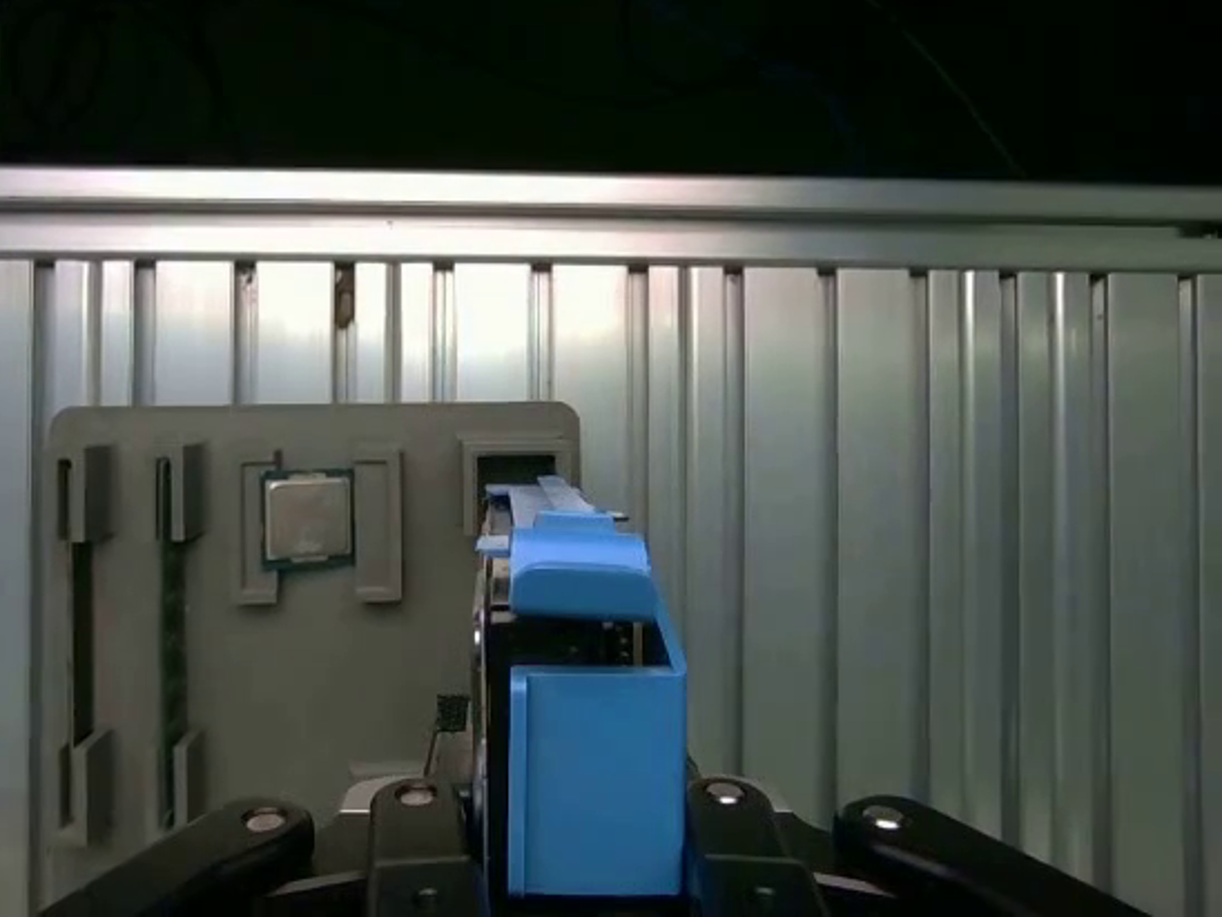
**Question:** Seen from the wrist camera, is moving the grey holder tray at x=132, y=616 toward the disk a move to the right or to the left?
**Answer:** right

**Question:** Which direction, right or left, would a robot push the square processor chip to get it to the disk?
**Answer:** right

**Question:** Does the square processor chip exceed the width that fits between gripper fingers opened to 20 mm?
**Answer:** Yes

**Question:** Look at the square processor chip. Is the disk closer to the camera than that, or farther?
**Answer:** closer

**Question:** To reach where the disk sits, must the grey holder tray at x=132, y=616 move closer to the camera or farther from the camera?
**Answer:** closer

